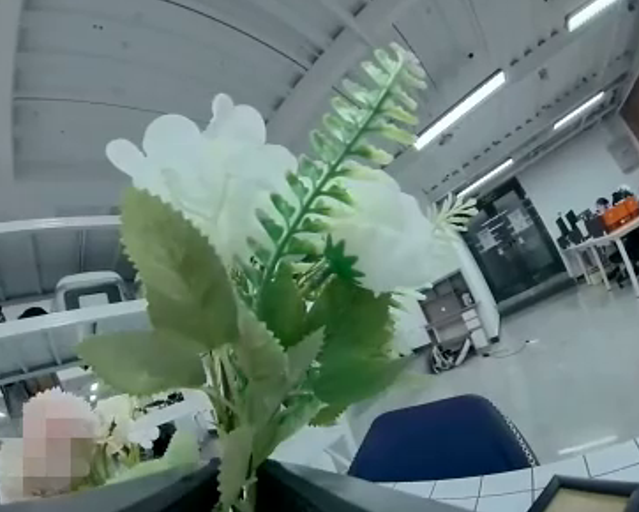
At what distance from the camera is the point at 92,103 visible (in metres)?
1.281

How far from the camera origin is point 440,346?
4.244 meters

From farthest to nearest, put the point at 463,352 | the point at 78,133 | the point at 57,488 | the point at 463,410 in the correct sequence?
the point at 463,352 > the point at 78,133 > the point at 463,410 > the point at 57,488

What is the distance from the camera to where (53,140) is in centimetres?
123.2

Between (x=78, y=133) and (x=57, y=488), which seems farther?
(x=78, y=133)

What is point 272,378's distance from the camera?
82 millimetres

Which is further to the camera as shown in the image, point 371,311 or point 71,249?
point 71,249

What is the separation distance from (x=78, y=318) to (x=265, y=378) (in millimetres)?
973

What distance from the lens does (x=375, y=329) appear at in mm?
105

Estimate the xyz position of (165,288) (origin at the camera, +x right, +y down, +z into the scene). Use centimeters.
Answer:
(-5.0, 0.9, 7.7)

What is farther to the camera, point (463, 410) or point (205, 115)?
point (205, 115)

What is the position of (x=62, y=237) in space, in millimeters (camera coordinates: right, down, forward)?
(-1067, -157, 827)

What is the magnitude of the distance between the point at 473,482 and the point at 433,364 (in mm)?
4411

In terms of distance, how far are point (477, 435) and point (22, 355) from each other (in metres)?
1.512

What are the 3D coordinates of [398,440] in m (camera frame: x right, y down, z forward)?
(0.190, 0.375, 0.488)

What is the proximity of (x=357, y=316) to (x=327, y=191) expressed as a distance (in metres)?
0.049

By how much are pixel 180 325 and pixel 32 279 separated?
1.548 m

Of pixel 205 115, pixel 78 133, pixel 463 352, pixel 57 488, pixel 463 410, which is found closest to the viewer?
pixel 57 488

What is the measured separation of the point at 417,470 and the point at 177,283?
544mm

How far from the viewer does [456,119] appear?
2748mm

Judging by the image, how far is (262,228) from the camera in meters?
0.100

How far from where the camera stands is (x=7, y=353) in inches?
20.34

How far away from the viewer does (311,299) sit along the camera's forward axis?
0.100 m
